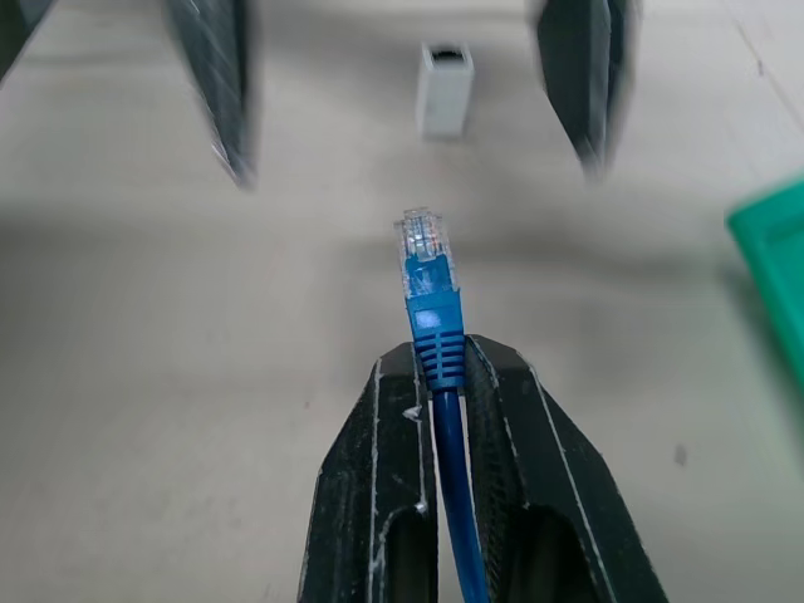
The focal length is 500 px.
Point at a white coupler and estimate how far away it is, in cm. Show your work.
Position in the image: (444, 91)
Edges: (441, 138), (449, 45)
Apparent size = sqrt((449 - 441)^2 + (138 - 45)^2) = 93 px
Real size: about 3.6 cm
Depth = focal length * real size / apparent size = 500 * 3.6 / 93 = 19.4 cm
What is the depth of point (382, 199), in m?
0.19
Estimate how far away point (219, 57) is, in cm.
9.5
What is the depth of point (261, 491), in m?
0.14
